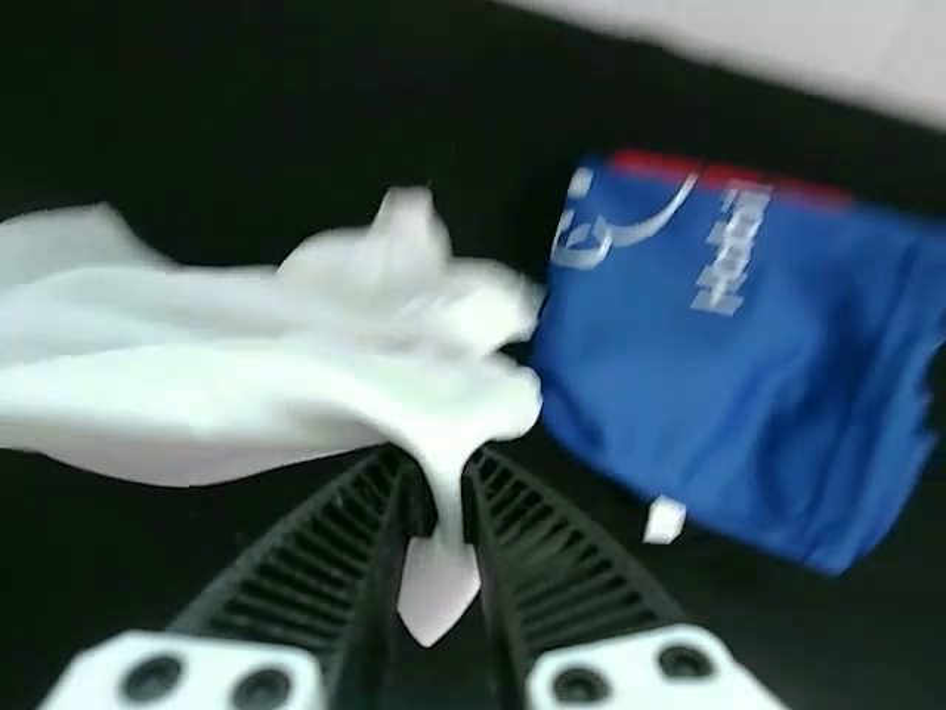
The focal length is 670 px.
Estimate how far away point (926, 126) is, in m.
0.410
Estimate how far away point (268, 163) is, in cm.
35.4
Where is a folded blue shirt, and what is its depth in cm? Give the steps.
Pixel: (739, 355)
Endpoints: (548, 301), (926, 408)
Apparent span = √((926 − 548)² + (408 − 301)²) = 393 px
Actual span ≈ 16.6 cm
Distance = focal length × actual span / apparent span = 670 × 16.6 / 393 = 28.3 cm
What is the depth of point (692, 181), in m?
0.313
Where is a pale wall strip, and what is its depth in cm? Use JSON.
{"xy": [828, 46], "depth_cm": 40.0}
